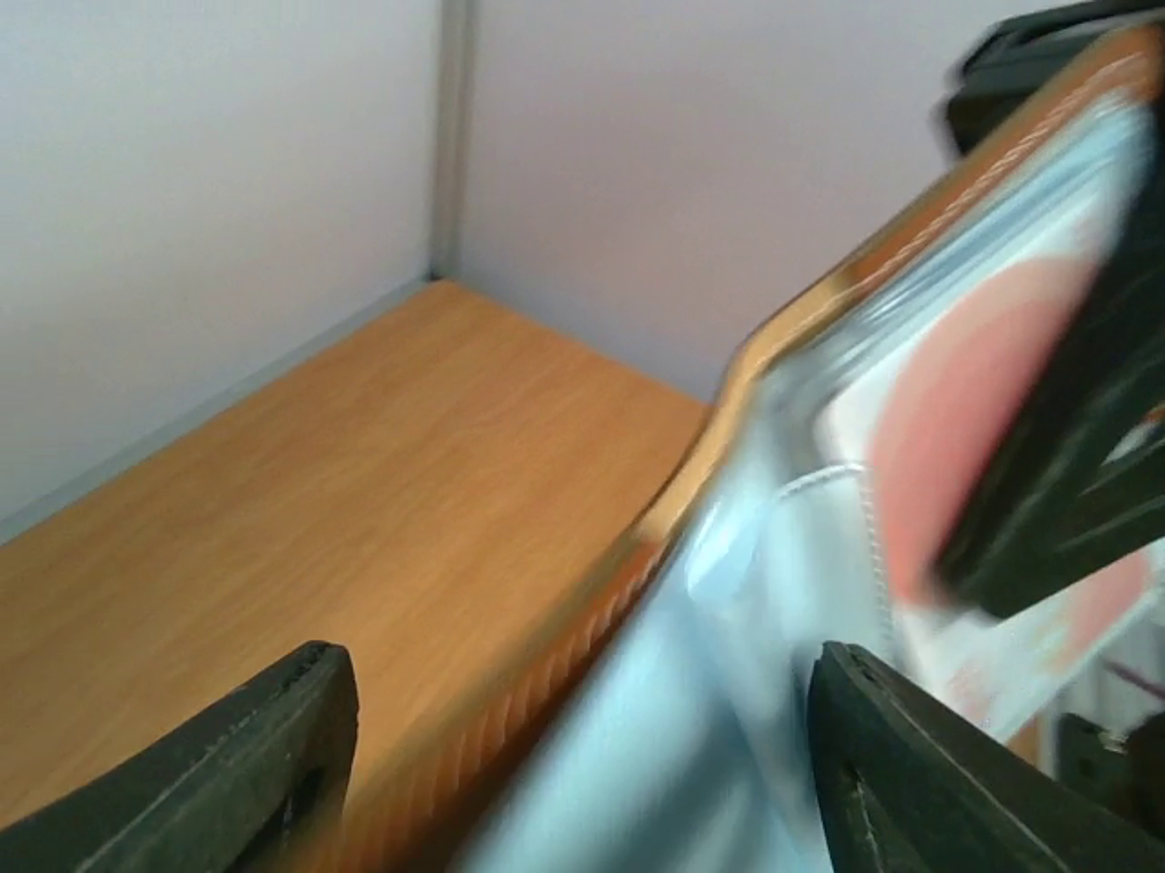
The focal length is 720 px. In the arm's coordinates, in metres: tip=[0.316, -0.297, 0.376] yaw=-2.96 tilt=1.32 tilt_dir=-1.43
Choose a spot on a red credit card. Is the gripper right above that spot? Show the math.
Red credit card: pixel (947, 410)
Spot straight below the gripper: (581, 683)
Offset right in the picture ≈ 0.043 m
Offset up in the picture ≈ 0.025 m
Picture right, in the arm's axes = (cos(yaw), sin(yaw)) = (cos(-2.96), sin(-2.96)) = (-0.984, -0.181)
Picture up, in the arm's axes = (-sin(yaw), cos(yaw)) = (0.181, -0.984)
Move = offset right · picture right + offset up · picture up = 0.043 · (-0.984, -0.181) + 0.025 · (0.181, -0.984) = (-0.038, -0.032) m
New position = tip + move = (0.316, -0.297) + (-0.038, -0.032) = (0.278, -0.329) m
Distance to move = √((-0.038)² + (-0.032)²) = 0.050 m
Lined up (within 0.02 m)? 0.050 ≥ 0.02, so no
